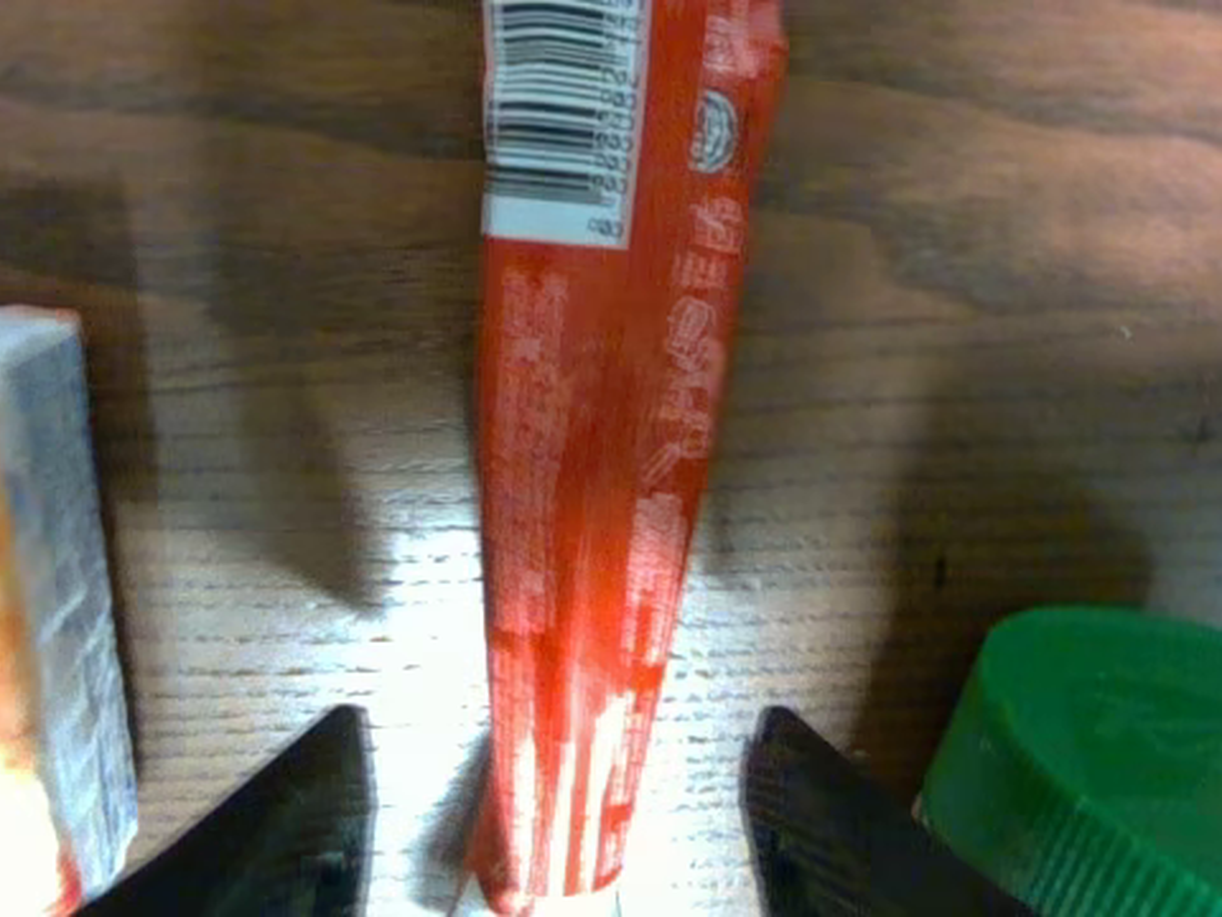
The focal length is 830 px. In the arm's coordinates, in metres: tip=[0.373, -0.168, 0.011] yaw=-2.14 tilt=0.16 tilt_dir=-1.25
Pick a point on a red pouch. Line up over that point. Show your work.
Red pouch: pixel (632, 80)
Where the gripper would land: (541, 738)
Gap right in the image ≈ 0.009 m
Gap up in the image ≈ 0.071 m
Image right, in the arm's axes = (cos(yaw), sin(yaw)) = (cos(-2.14), sin(-2.14)) = (-0.539, -0.842)
Image up, in the arm's axes = (-sin(yaw), cos(yaw)) = (0.842, -0.539)
Move = gap right · image right + gap up · image up = 0.009 · (-0.539, -0.842) + 0.071 · (0.842, -0.539) = (0.055, -0.046) m
Goal = tip + move = (0.373, -0.168) + (0.055, -0.046) = (0.428, -0.214) m
Distance to move = √(0.055² + (-0.046)²) = 0.072 m
Lined up before moving (within 0.02 m)? 0.072 ≥ 0.02, so no
